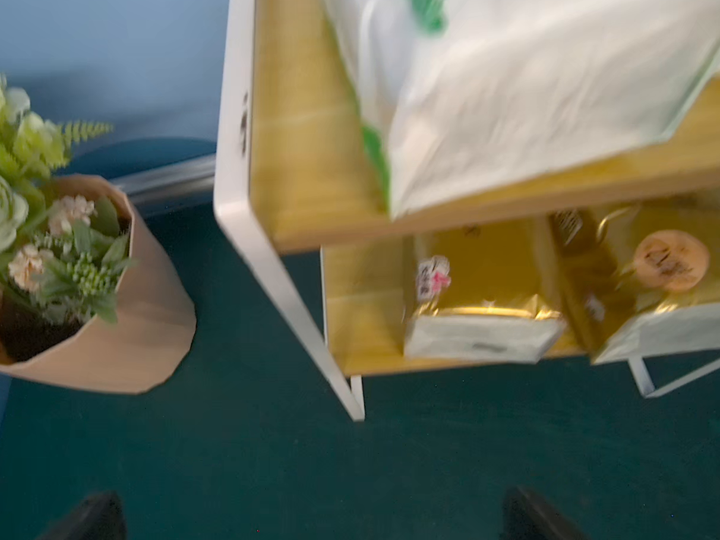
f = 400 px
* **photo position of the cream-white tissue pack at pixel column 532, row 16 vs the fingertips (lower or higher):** higher
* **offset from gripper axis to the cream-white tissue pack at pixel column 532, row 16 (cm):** right by 5.0, up by 9.3
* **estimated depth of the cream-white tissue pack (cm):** 9.0
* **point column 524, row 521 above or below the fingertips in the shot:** below
